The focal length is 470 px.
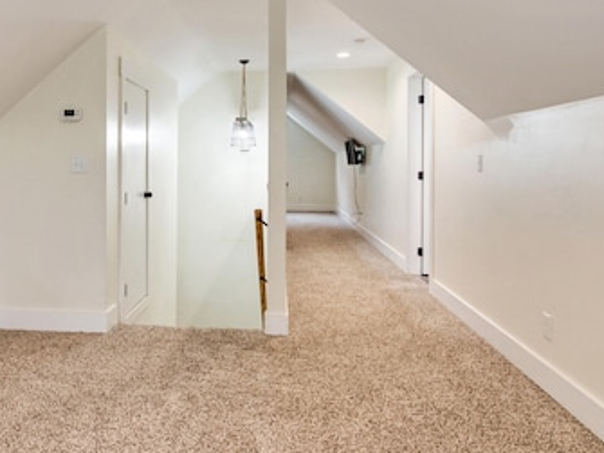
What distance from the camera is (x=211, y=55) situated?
5.01 m

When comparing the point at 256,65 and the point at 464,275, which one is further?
the point at 256,65

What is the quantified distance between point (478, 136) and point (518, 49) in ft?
4.38

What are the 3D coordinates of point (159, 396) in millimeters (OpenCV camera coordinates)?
(-707, 816, 2285)

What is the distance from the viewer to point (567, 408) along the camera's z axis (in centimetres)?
250

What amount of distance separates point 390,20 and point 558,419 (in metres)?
2.12

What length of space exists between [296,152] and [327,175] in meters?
0.90

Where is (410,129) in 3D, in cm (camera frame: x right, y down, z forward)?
(106, -103, 510)

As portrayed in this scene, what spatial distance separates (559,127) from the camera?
2.52 meters

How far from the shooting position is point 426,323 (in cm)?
364

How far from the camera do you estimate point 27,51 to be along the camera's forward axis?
241 centimetres

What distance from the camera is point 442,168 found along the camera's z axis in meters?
4.10

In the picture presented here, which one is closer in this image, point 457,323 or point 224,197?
point 457,323

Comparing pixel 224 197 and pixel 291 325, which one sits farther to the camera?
pixel 224 197

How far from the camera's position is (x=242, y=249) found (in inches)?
249

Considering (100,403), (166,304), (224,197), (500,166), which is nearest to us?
(100,403)

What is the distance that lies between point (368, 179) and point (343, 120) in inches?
41.8

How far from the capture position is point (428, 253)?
197 inches

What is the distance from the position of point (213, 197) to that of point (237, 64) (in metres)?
1.76

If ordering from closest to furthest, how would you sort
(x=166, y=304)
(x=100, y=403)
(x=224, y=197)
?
(x=100, y=403), (x=166, y=304), (x=224, y=197)

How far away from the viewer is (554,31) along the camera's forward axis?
72.3 inches

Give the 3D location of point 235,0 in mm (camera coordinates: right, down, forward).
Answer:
(-508, -1692, 3355)

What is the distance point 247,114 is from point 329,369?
422cm
